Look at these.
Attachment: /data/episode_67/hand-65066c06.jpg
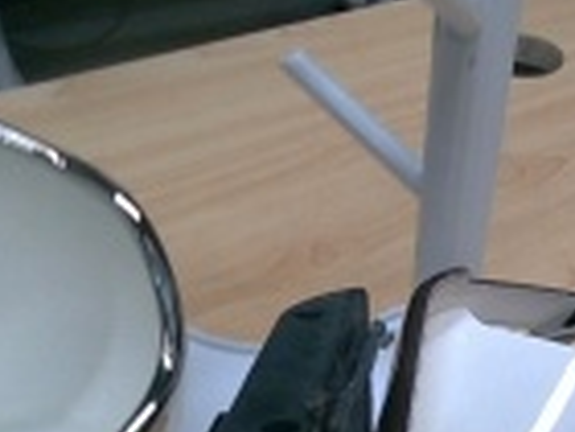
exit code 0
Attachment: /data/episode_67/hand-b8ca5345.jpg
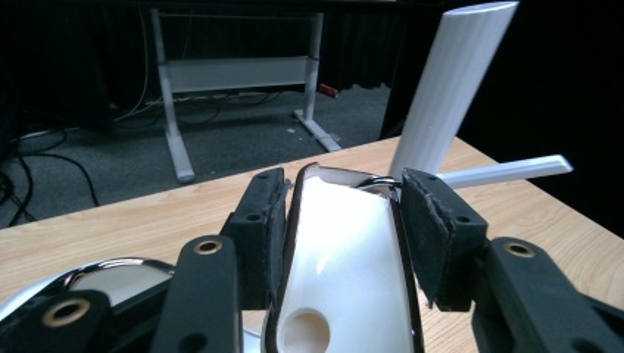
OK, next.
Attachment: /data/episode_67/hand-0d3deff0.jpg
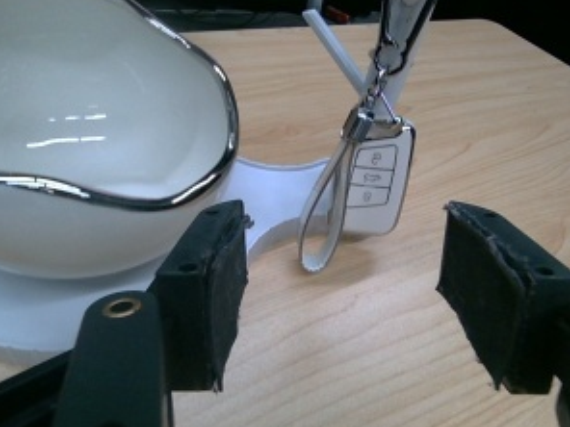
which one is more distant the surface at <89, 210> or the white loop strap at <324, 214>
white loop strap at <324, 214>
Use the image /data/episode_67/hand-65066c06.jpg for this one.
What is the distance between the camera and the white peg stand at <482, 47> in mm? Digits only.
199
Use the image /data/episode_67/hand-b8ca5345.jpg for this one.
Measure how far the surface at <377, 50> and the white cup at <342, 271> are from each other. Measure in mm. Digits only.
2522
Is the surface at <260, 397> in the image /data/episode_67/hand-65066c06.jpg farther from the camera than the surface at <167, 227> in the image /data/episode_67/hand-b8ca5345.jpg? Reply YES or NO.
NO
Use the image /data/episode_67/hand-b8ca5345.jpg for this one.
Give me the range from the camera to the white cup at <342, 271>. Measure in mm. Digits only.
78
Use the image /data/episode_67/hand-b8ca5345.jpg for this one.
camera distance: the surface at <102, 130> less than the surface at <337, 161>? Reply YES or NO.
NO
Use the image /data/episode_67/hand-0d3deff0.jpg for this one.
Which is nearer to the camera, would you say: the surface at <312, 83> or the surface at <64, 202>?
surface at <64, 202>
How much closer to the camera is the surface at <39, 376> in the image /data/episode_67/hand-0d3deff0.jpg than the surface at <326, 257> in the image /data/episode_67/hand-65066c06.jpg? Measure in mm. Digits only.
289
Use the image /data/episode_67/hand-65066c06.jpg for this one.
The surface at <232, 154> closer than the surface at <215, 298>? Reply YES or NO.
NO
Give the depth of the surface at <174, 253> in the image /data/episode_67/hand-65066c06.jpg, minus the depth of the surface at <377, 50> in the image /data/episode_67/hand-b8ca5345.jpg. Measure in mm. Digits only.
-2005
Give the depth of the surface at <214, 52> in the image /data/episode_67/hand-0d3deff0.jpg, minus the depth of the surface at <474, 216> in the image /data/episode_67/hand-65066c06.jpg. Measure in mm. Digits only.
178
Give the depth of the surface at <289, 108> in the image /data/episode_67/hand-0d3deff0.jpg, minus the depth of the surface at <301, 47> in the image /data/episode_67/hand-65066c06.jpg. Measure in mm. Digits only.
-132
